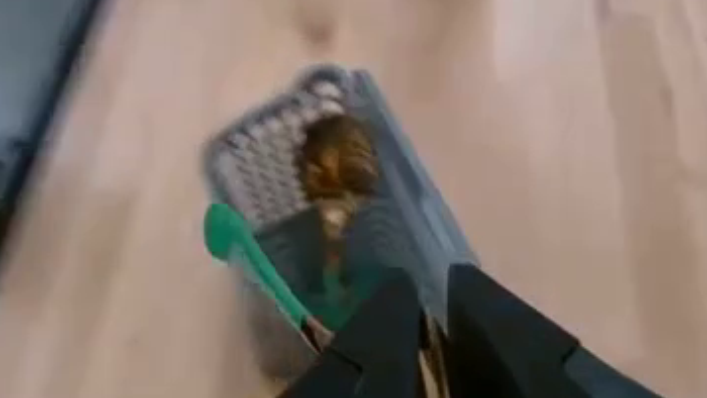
Operator: Which one's nearer, the point at (686, 189) or the point at (406, 375)?
1) the point at (686, 189) 2) the point at (406, 375)
Robot: 2)
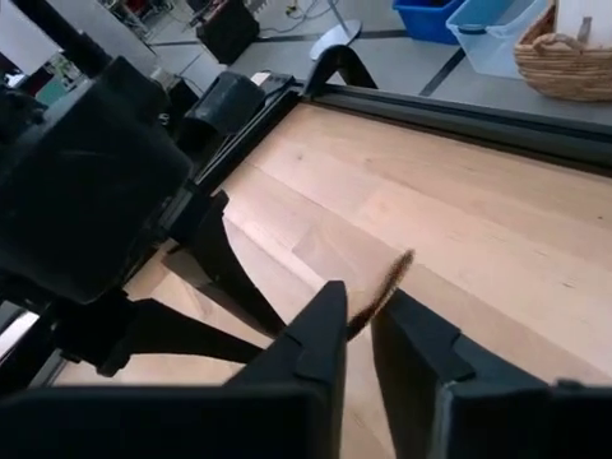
Operator: Which one's nearer, the point at (378, 181) or the point at (258, 226)?
1) the point at (378, 181) 2) the point at (258, 226)
Robot: 1)
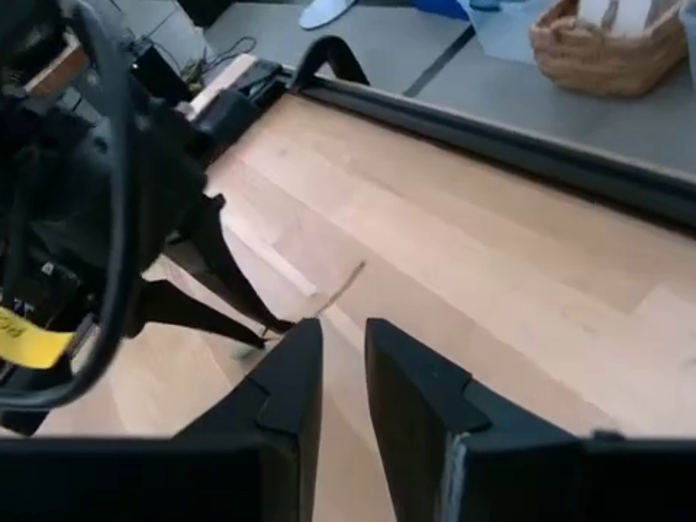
Operator: Which one's nearer, the point at (529, 102) or the yellow tag at pixel (6, 341)?
1) the point at (529, 102) 2) the yellow tag at pixel (6, 341)
Robot: 2)
